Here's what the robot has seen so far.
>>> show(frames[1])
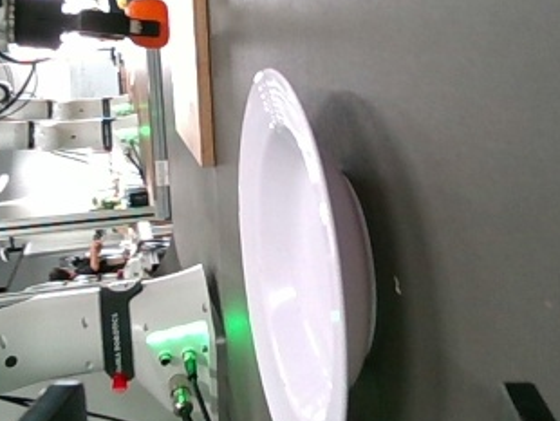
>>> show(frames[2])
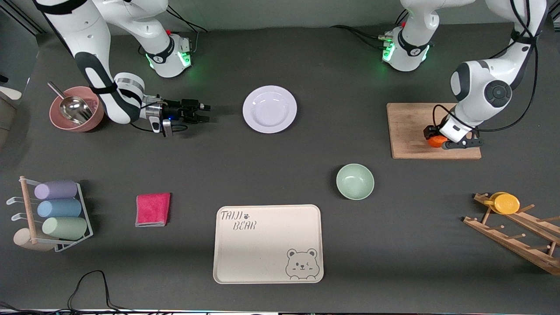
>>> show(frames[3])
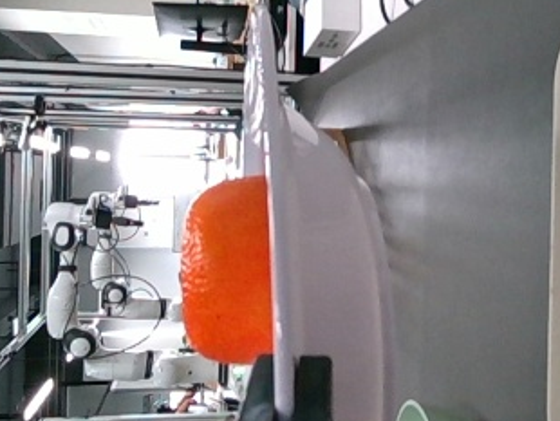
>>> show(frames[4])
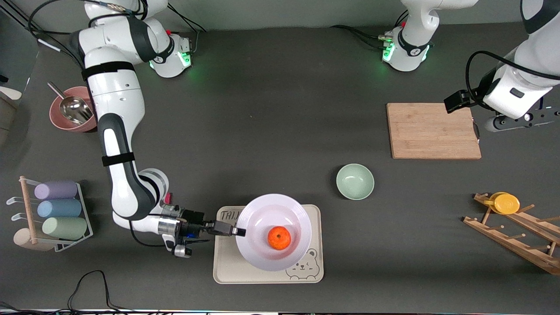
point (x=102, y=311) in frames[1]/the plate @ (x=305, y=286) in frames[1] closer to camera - The plate @ (x=305, y=286) in frames[1]
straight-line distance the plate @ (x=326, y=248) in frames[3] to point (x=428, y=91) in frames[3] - 22.5 in
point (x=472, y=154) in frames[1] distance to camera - 9.2 in
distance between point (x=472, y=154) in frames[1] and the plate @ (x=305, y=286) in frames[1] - 7.9 in
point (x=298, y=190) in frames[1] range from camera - 16.3 in
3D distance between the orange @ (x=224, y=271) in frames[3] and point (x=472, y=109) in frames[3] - 17.1 in
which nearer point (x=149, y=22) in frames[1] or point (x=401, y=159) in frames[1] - Point (x=401, y=159) in frames[1]
